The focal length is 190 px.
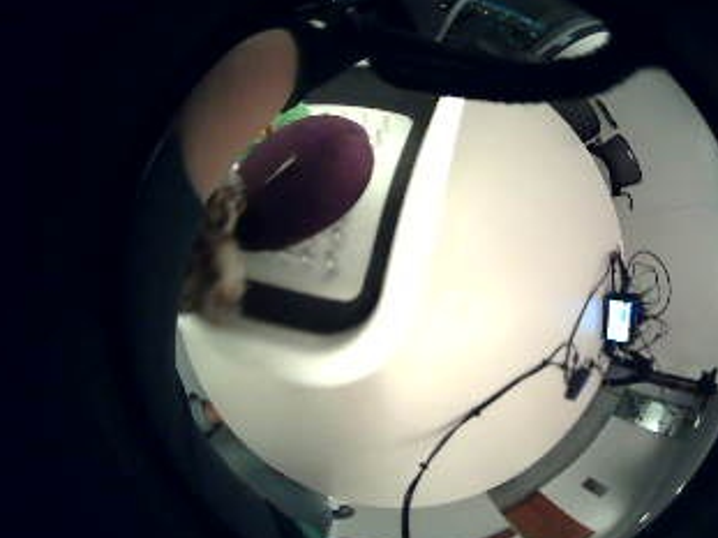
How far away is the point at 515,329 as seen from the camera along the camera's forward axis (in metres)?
0.196

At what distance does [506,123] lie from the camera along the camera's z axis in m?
0.207

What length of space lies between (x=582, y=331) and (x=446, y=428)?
35.1 cm

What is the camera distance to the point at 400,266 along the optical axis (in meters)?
0.096

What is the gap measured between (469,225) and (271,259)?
25.8 centimetres

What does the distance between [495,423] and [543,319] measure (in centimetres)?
20.6

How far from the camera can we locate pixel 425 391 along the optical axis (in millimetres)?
206

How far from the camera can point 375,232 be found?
207 mm

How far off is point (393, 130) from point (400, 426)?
0.411 meters

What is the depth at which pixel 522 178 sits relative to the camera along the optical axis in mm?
202

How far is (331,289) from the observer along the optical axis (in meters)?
0.215

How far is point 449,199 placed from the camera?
214mm

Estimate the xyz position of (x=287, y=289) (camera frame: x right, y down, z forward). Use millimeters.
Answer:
(-90, 24, 226)

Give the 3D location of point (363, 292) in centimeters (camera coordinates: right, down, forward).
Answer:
(0.5, 2.5, 20.7)

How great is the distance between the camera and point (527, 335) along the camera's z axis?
0.192 metres

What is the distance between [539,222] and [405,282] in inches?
11.29

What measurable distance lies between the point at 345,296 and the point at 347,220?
0.085 m

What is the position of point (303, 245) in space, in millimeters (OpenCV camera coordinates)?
(-67, -27, 222)
